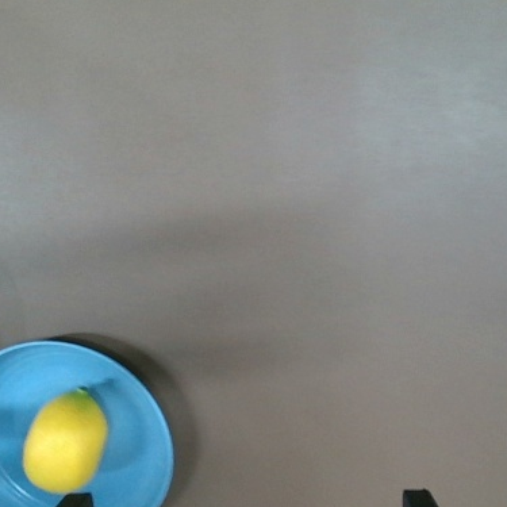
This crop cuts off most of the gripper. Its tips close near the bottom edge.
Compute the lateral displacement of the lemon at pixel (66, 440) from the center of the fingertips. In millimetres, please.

left by 158

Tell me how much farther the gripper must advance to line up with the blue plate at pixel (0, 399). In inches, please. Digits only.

11.5

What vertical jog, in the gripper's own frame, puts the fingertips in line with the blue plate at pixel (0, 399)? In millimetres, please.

down by 55

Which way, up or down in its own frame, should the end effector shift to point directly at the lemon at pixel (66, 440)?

down

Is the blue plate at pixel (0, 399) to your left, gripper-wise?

Yes.

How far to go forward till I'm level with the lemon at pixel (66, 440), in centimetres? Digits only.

24.1

